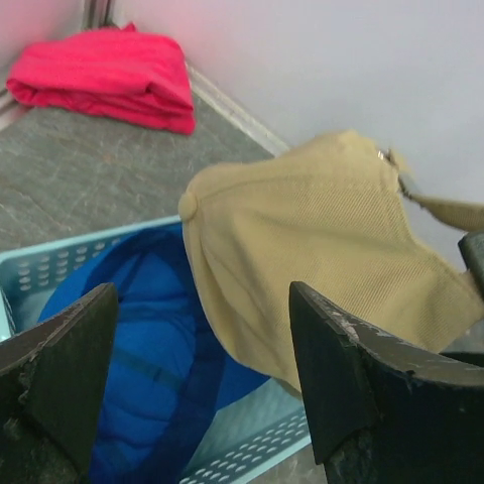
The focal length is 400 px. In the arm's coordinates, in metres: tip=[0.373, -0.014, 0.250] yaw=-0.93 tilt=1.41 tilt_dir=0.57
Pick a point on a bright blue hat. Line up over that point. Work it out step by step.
Bright blue hat: at (131, 348)
Going straight down, the gripper lands at: (99, 389)
Error right in the picture ≈ 0.024 m
Error up in the picture ≈ 0.036 m
Picture right, in the arm's axes = (cos(yaw), sin(yaw)) = (cos(-0.93), sin(-0.93)) = (0.598, -0.802)
Picture up, in the arm's axes = (-sin(yaw), cos(yaw)) = (0.802, 0.598)
Move = error right × picture right + error up × picture up = 0.024 × (0.598, -0.802) + 0.036 × (0.802, 0.598) = (0.043, 0.002) m
Target = tip + move = (0.373, -0.014) + (0.043, 0.002) = (0.416, -0.012) m
Length of the move = √(0.043² + 0.002²) = 0.043 m
Lined up already (within 0.02 m)? 0.043 ≥ 0.02, so no
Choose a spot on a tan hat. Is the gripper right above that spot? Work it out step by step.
Tan hat: at (313, 252)
Going straight down, the gripper lands at: (99, 389)
Error right in the picture ≈ 0.064 m
Error up in the picture ≈ 0.034 m
Picture right, in the arm's axes = (cos(yaw), sin(yaw)) = (cos(-0.93), sin(-0.93)) = (0.598, -0.802)
Picture up, in the arm's axes = (-sin(yaw), cos(yaw)) = (0.802, 0.598)
Move = error right × picture right + error up × picture up = 0.064 × (0.598, -0.802) + 0.034 × (0.802, 0.598) = (0.066, -0.031) m
Target = tip + move = (0.373, -0.014) + (0.066, -0.031) = (0.439, -0.045) m
Length of the move = √(0.066² + (-0.031)²) = 0.073 m
Lined up (within 0.02 m)? 0.073 ≥ 0.02, so no
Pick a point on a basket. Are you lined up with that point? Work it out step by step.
Basket: at (5, 277)
Going straight down, the gripper lands at: (99, 389)
Error right in the picture ≈ -0.087 m
Error up in the picture ≈ 0.065 m
Picture right, in the arm's axes = (cos(yaw), sin(yaw)) = (cos(-0.93), sin(-0.93)) = (0.598, -0.802)
Picture up, in the arm's axes = (-sin(yaw), cos(yaw)) = (0.802, 0.598)
Move = error right × picture right + error up × picture up = -0.087 × (0.598, -0.802) + 0.065 × (0.802, 0.598) = (0.000, 0.109) m
Target = tip + move = (0.373, -0.014) + (0.000, 0.109) = (0.373, 0.095) m
Length of the move = √(0.000² + 0.109²) = 0.109 m
Lined up (within 0.02 m)? 0.109 ≥ 0.02, so no
